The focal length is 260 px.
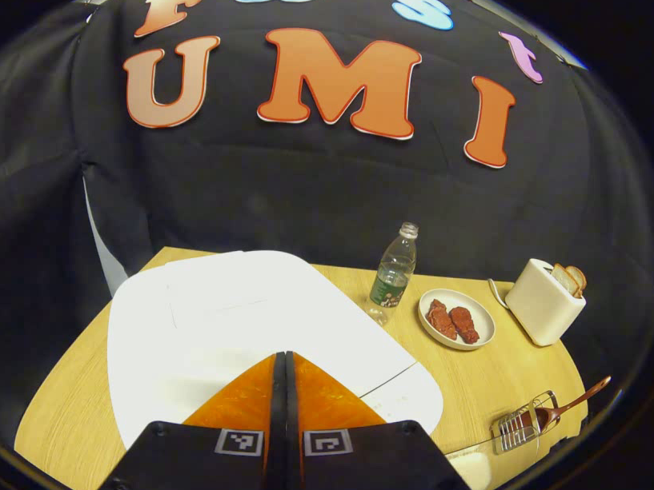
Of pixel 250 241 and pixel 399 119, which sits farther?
pixel 250 241

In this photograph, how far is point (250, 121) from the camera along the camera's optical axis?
1.746 ft

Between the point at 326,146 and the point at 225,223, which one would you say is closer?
the point at 326,146

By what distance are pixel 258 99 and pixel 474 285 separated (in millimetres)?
837

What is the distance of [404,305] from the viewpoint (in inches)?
22.38

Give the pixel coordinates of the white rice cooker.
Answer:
(248, 324)

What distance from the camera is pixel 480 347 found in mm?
421

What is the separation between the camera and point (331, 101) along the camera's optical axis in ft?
1.656

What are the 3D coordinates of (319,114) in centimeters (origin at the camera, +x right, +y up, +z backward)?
(-0.3, 34.5, -52.6)

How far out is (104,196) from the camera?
2.107 feet

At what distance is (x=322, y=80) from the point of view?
475mm

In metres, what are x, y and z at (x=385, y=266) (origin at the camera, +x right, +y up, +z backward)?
(0.105, -0.042, -0.446)

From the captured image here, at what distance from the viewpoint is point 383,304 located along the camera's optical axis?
46.4 cm

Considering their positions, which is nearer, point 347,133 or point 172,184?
point 347,133

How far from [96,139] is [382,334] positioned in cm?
99.6

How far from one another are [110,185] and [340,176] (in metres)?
0.785

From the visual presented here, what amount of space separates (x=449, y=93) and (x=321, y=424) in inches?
29.22

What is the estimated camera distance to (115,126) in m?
0.529
